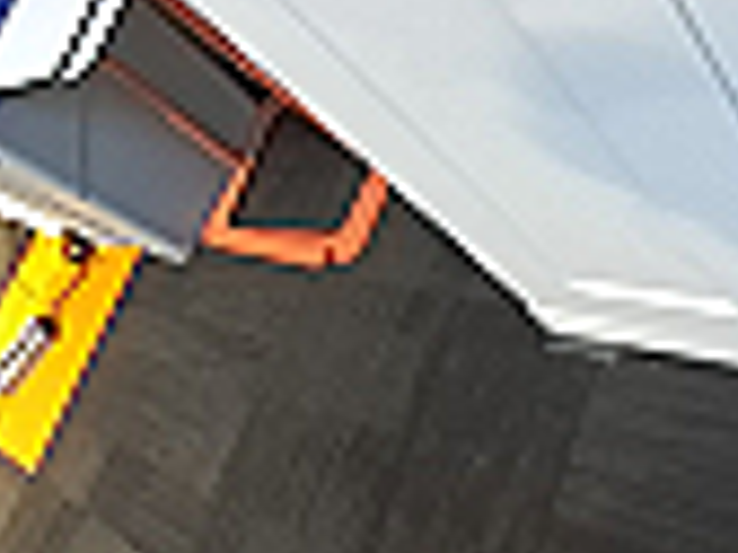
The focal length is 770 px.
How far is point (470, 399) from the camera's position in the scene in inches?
46.63

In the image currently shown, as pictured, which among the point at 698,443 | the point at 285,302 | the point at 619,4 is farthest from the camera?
the point at 285,302

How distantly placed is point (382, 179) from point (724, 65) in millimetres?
938

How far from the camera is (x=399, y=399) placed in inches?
49.33

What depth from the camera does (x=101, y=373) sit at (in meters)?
1.75

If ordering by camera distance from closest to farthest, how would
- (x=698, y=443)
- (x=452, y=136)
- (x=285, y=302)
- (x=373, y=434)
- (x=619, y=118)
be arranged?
(x=619, y=118) < (x=452, y=136) < (x=698, y=443) < (x=373, y=434) < (x=285, y=302)

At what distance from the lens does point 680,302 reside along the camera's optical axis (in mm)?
930

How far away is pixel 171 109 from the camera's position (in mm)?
1479

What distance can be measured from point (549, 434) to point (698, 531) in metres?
0.21

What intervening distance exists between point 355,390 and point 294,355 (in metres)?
0.17

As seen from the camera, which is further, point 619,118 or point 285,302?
point 285,302

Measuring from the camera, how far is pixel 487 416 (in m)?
1.16

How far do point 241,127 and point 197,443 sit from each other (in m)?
0.66

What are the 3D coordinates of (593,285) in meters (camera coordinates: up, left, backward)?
(-0.009, -0.267, -0.979)

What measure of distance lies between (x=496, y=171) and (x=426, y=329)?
536 mm

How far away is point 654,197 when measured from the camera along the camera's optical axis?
716 millimetres

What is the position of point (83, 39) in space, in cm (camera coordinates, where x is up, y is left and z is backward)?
(34.2, 41.1, -104.5)

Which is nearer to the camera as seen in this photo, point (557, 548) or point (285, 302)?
point (557, 548)

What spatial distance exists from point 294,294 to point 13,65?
65.8 centimetres

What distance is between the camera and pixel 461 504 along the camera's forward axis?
1123 mm

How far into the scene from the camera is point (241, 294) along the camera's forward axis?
157.9 cm

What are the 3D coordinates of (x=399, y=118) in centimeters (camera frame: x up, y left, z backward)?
(15.4, -2.8, -75.1)
